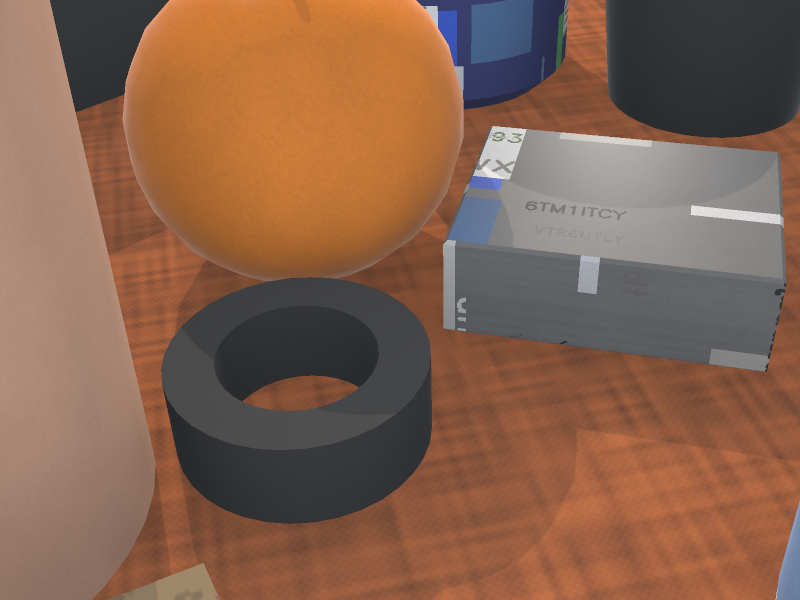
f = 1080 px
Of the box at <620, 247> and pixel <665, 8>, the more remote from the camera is pixel <665, 8>.
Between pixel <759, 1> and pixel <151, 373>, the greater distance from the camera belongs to pixel <759, 1>.
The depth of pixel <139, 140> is 9.1 inches.
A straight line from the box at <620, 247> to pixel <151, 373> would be 4.1 inches long.
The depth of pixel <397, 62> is 8.8 inches.
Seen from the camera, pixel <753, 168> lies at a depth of 9.9 inches.
